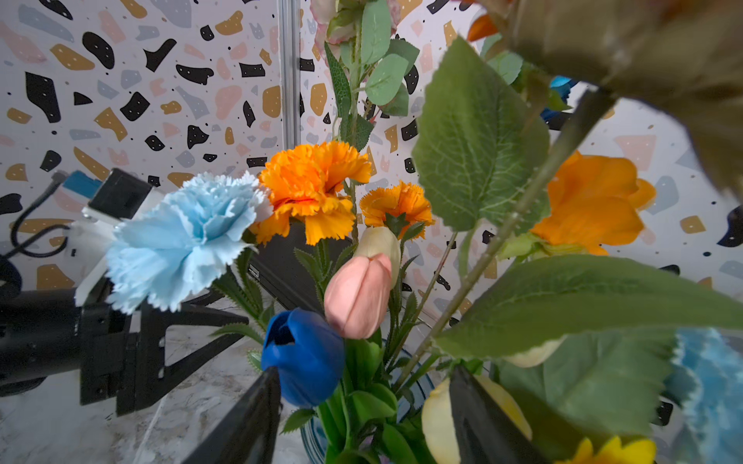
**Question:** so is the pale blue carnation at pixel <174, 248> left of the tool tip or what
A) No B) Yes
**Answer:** B) Yes

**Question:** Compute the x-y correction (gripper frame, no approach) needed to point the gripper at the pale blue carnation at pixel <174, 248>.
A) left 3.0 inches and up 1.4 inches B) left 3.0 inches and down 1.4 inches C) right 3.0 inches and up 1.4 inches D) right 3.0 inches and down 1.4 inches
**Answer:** A) left 3.0 inches and up 1.4 inches

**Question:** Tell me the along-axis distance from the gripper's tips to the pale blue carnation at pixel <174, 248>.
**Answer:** 1.0 inches

